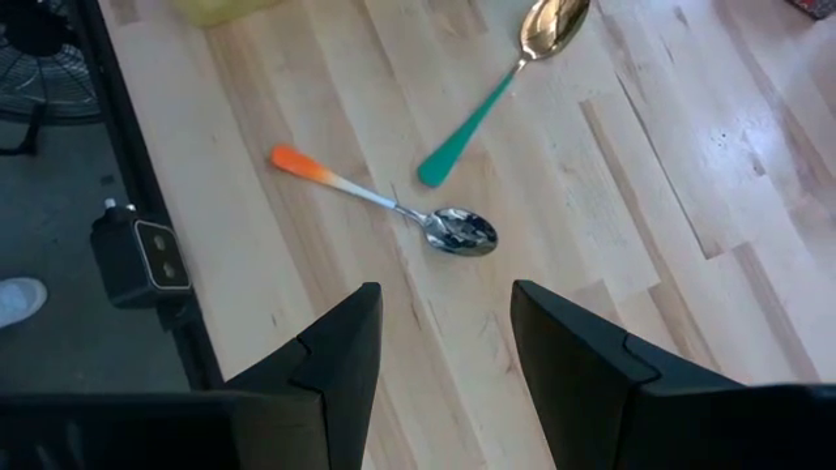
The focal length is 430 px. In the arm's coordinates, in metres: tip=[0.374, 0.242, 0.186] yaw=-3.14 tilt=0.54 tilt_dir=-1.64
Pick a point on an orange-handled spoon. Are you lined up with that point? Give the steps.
Orange-handled spoon: at (460, 233)
Spot straight below the gripper: (417, 309)
Error right in the image ~ 0.029 m
Error up in the image ~ 0.052 m
Image right, in the arm's axes = (cos(yaw), sin(yaw)) = (cos(-3.14), sin(-3.14)) = (-1.000, -0.002)
Image up, in the arm's axes = (-sin(yaw), cos(yaw)) = (0.002, -1.000)
Move = error right * image right + error up * image up = 0.029 * (-1.000, -0.002) + 0.052 * (0.002, -1.000) = (-0.029, -0.052) m
New position = tip + move = (0.374, 0.242) + (-0.029, -0.052) = (0.345, 0.190) m
Distance to move = sqrt((-0.029)**2 + (-0.052)**2) = 0.060 m
Lined up (within 0.02 m)? 0.060 >= 0.02, so no
